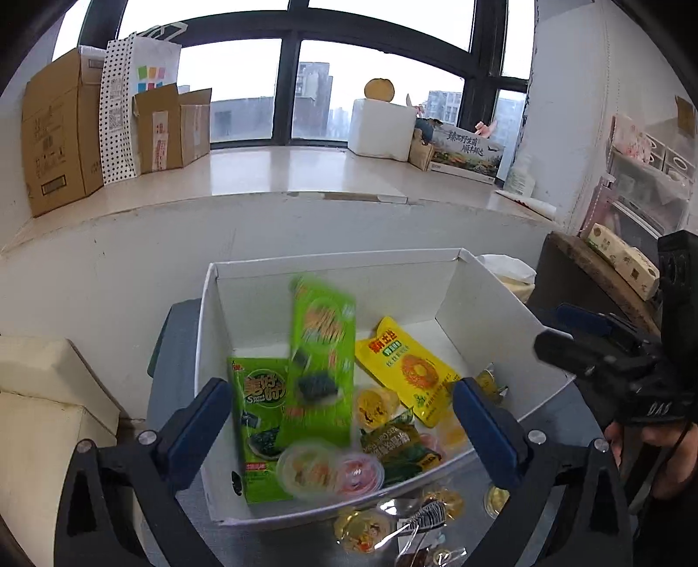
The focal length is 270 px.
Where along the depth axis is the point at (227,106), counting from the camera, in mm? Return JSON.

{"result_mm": 642}

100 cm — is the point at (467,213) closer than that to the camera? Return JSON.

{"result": true}

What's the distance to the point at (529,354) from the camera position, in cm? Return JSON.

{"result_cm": 21.9}

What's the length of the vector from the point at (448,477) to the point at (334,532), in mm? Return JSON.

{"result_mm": 119}

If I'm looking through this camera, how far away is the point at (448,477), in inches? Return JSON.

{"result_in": 8.0}

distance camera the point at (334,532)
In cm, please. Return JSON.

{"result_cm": 15.1}

